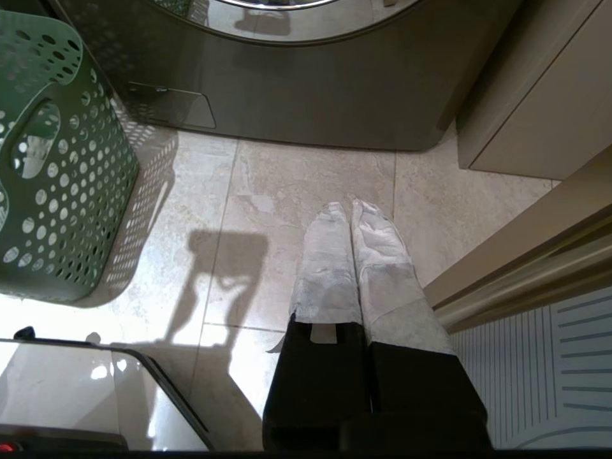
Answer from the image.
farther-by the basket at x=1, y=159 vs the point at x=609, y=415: 0.202 meters
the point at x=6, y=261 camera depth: 0.479 meters
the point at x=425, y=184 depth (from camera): 0.793 meters
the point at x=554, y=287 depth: 0.192 meters
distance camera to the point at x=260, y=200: 0.781 meters
